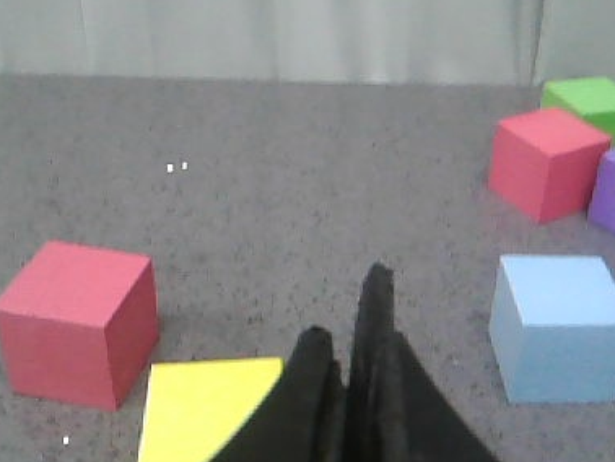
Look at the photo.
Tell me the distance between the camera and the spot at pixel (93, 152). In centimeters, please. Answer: The depth of the spot at pixel (93, 152) is 67.4 cm.
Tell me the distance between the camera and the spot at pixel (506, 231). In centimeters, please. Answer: The depth of the spot at pixel (506, 231) is 57.8 cm.
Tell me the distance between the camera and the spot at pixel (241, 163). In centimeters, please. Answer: The depth of the spot at pixel (241, 163) is 66.0 cm.
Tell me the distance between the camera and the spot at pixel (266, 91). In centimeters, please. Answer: The depth of the spot at pixel (266, 91) is 77.8 cm.
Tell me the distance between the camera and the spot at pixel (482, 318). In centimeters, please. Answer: The depth of the spot at pixel (482, 318) is 49.8 cm.
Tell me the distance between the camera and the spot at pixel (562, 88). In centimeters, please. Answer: The depth of the spot at pixel (562, 88) is 64.8 cm.
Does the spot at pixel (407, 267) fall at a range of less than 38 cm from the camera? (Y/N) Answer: N
